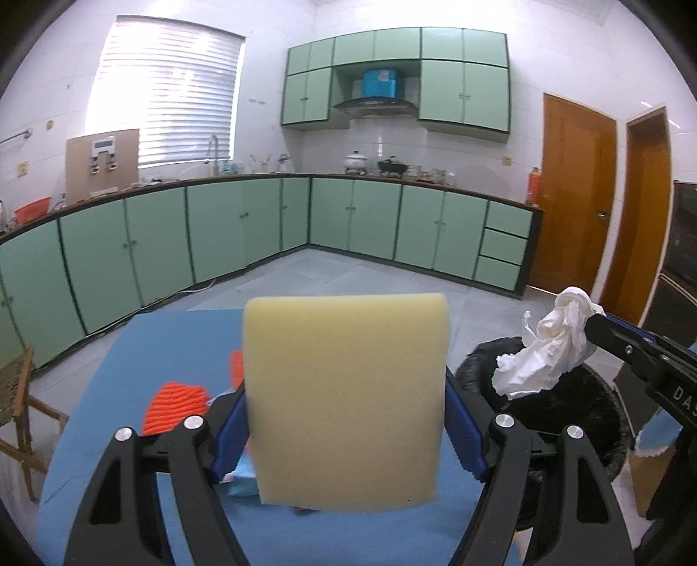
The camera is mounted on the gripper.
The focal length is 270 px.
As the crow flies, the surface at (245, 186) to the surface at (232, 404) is 1.96 m.
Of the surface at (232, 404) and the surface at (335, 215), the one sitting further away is the surface at (335, 215).
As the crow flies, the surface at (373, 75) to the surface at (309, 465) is 2.78 m.
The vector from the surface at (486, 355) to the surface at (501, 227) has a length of 1.73 m.
